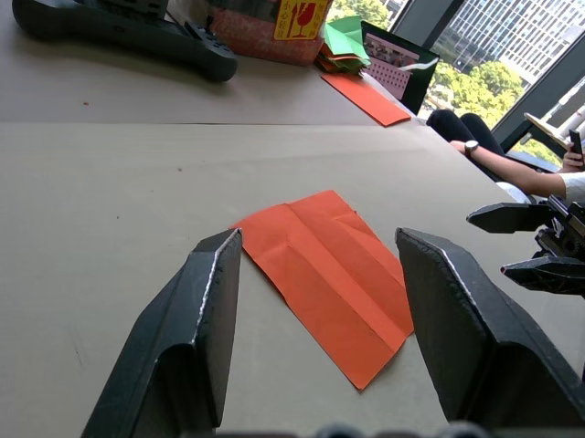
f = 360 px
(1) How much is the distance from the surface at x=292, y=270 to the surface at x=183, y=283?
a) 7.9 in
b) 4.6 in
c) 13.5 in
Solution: a) 7.9 in
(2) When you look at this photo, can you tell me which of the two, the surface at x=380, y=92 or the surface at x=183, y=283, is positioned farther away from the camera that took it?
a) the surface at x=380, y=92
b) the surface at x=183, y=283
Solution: a) the surface at x=380, y=92
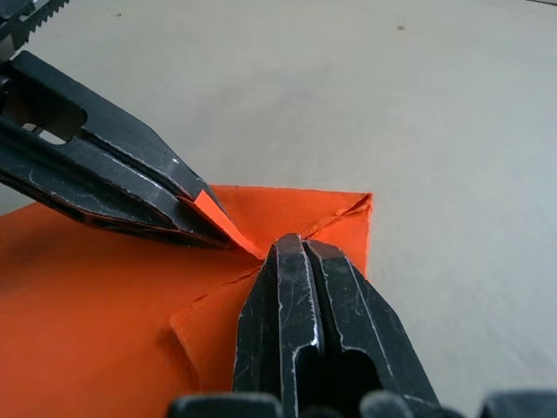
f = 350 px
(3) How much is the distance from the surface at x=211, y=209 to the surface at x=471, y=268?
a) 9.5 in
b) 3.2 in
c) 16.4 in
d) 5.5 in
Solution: b) 3.2 in
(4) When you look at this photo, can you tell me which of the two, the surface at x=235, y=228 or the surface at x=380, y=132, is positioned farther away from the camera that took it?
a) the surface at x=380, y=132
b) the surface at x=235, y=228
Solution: a) the surface at x=380, y=132
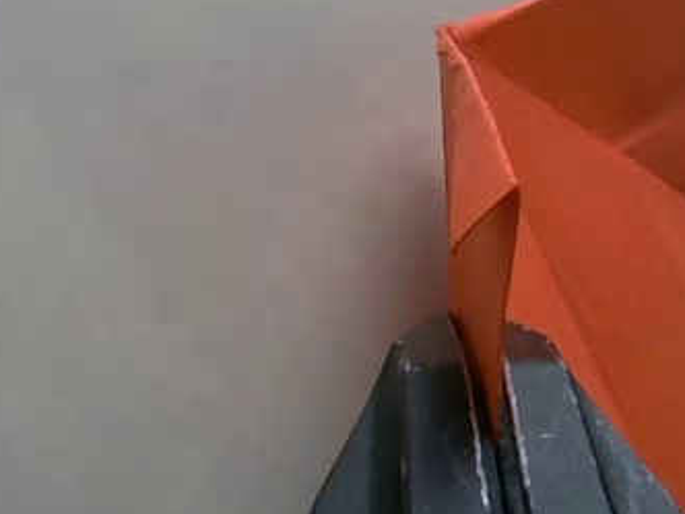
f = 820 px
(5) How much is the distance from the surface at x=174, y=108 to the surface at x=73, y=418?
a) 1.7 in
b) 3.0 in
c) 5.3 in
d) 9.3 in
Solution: a) 1.7 in
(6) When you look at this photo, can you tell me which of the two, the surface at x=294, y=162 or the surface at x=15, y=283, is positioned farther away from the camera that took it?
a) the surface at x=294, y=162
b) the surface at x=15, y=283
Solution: a) the surface at x=294, y=162
